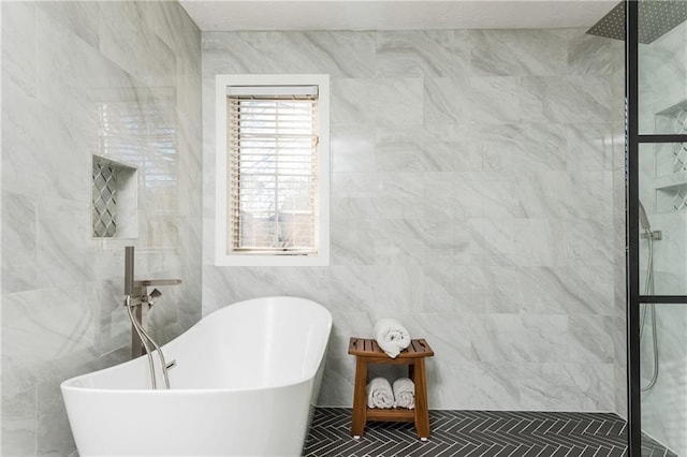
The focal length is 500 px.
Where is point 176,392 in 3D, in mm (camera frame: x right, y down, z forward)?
(-501, 491, 1496)

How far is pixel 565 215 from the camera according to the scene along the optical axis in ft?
10.7

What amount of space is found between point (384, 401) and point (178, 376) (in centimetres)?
115

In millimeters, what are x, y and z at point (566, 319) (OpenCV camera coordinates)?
(1446, 589, 3236)

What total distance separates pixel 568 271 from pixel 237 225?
2214 millimetres

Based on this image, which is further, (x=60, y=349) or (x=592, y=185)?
(x=592, y=185)

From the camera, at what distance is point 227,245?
334cm

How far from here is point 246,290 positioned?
333cm

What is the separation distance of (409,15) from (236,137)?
4.51ft

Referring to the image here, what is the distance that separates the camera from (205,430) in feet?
4.98

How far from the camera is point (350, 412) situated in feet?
10.4

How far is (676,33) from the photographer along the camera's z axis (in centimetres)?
156

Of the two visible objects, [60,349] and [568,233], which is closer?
[60,349]

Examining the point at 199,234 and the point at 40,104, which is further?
the point at 199,234

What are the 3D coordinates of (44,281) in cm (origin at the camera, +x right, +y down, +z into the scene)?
(-104, 18, 173)

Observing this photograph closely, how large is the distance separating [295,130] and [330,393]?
5.81ft

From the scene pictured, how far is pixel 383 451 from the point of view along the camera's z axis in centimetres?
261

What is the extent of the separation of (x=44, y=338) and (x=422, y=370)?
73.0 inches

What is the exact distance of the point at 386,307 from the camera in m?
3.27

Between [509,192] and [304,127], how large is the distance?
143 cm

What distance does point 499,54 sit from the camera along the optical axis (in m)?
3.29

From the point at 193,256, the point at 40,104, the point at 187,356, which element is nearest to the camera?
the point at 40,104

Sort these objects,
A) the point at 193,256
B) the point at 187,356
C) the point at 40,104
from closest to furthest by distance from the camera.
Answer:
the point at 40,104 < the point at 187,356 < the point at 193,256
